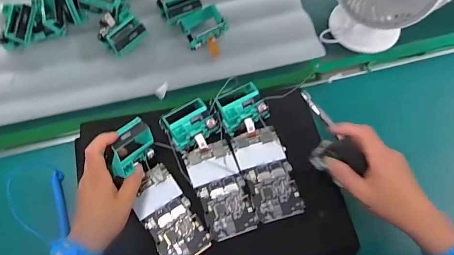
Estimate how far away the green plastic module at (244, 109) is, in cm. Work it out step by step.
Opposite edges: (224, 129), (267, 105)
Physical size: about 7.2 cm
Apparent size = sqrt((267 - 224)^2 + (129 - 105)^2) = 49 px
Focal length: about 350 px
Distance from the camera = focal length * physical size / apparent size = 350 * 7.2 / 49 = 51.4 cm
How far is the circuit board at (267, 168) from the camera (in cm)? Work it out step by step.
Opposite edges: (252, 132), (285, 218)
Physical size: about 12.7 cm
Apparent size = sqrt((285 - 252)^2 + (218 - 132)^2) = 92 px
Distance from the camera = focal length * physical size / apparent size = 350 * 12.7 / 92 = 48.3 cm
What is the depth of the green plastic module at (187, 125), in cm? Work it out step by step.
Opposite edges: (170, 139), (214, 114)
Physical size: about 7.2 cm
Apparent size = sqrt((214 - 170)^2 + (139 - 114)^2) = 51 px
Distance from the camera = focal length * physical size / apparent size = 350 * 7.2 / 51 = 49.4 cm
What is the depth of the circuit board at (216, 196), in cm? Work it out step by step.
Opposite edges: (204, 147), (237, 235)
Physical size: about 12.8 cm
Apparent size = sqrt((237 - 204)^2 + (235 - 147)^2) = 94 px
Distance from the camera = focal length * physical size / apparent size = 350 * 12.8 / 94 = 47.7 cm
